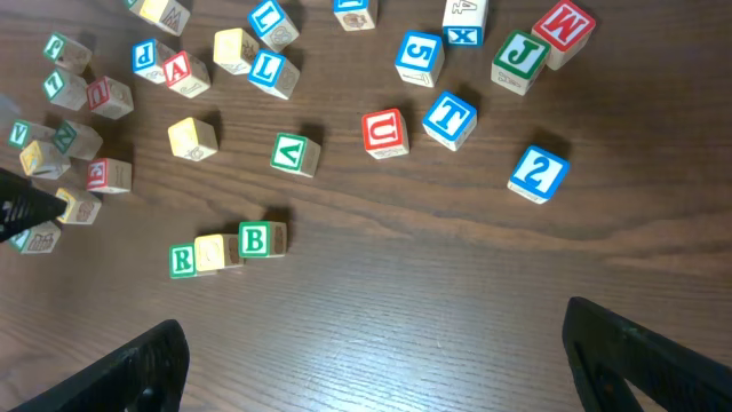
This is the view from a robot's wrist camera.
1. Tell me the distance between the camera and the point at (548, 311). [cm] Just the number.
27
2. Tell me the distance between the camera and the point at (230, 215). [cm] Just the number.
36
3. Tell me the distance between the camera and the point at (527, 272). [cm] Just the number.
28
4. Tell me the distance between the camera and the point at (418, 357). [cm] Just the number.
29
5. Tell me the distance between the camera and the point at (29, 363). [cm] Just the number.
42
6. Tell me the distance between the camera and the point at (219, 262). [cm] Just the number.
32
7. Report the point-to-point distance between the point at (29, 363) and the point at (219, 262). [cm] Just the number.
31
